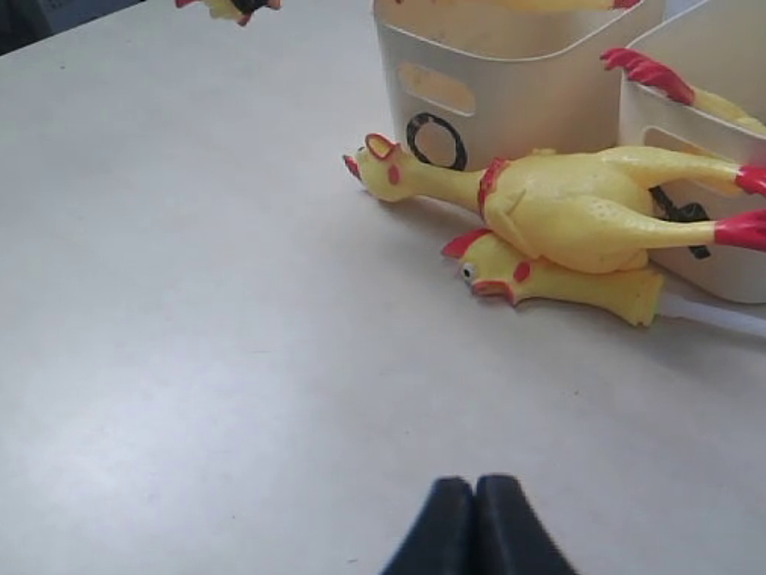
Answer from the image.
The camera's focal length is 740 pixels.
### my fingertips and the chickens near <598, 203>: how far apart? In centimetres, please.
Roughly 38.6 cm.

